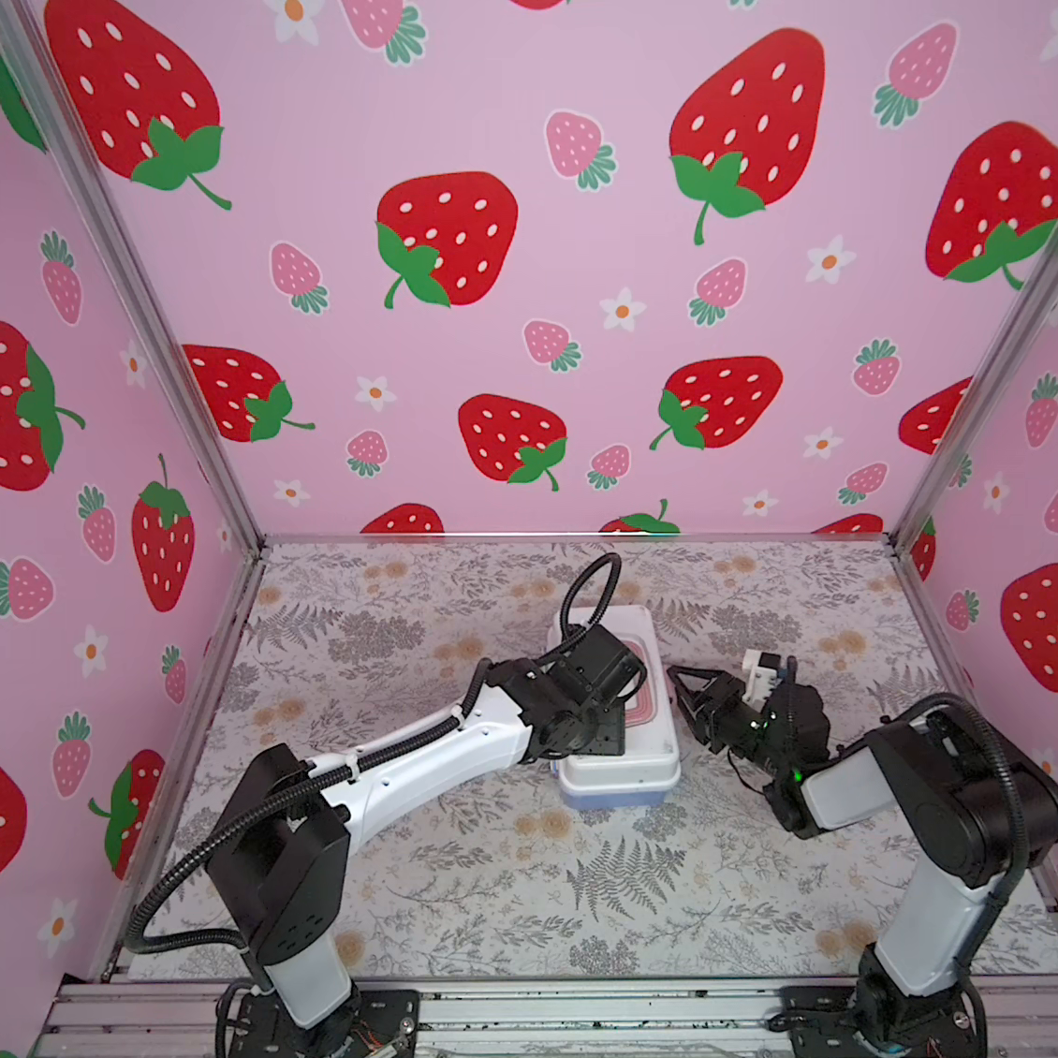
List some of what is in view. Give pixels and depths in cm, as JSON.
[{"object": "aluminium base rail frame", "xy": [1035, 1021], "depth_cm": 77.4}]
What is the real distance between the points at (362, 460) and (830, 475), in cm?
80.2
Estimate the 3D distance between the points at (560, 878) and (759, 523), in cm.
73.8
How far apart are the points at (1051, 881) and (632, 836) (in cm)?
56.1
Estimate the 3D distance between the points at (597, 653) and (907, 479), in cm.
82.7
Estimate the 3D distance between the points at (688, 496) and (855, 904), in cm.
68.9
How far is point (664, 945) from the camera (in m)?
0.815
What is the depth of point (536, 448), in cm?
114.1
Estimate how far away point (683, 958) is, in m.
0.806
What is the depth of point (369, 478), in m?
1.182
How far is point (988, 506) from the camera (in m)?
1.048
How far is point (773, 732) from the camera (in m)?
0.783
